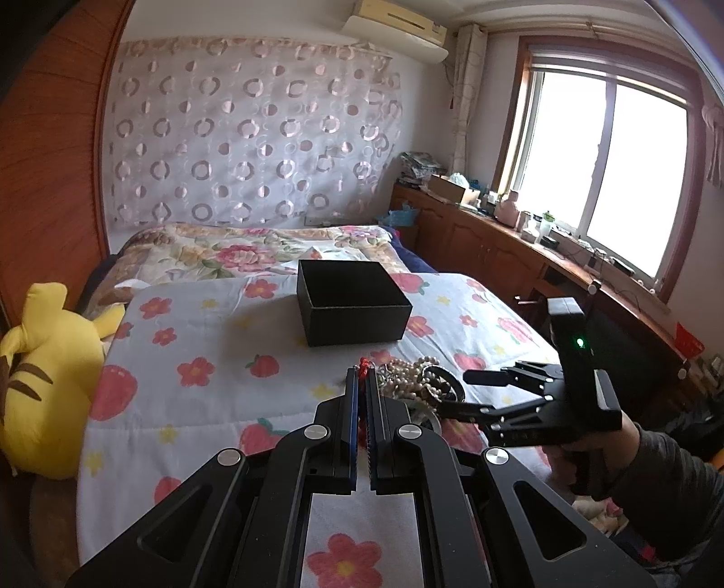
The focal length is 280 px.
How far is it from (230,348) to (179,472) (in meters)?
0.163

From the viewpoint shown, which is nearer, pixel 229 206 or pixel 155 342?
pixel 155 342

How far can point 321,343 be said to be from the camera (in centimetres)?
33.0

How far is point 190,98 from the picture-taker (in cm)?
121.7

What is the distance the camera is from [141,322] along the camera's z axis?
0.964ft

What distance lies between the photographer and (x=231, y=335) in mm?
318

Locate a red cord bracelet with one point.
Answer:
(363, 363)

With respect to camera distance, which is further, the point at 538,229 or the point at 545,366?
the point at 538,229

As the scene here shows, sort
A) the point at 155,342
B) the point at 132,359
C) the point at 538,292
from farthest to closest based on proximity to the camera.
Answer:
the point at 538,292 → the point at 155,342 → the point at 132,359

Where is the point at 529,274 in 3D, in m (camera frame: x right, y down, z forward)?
(0.905, -0.176, 1.299)

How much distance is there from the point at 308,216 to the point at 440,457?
2.284 metres

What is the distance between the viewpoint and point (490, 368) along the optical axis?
0.353 metres

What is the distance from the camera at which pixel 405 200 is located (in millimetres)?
2181

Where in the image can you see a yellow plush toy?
[41,376]

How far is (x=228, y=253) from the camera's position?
1.095m

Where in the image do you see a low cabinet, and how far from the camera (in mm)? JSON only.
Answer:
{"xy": [498, 244], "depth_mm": 1468}

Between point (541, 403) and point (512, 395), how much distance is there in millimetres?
138

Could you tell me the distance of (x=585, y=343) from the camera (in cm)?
15.3

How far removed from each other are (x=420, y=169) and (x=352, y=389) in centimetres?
233.8

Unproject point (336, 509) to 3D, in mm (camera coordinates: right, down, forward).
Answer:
(-20, 159, 176)
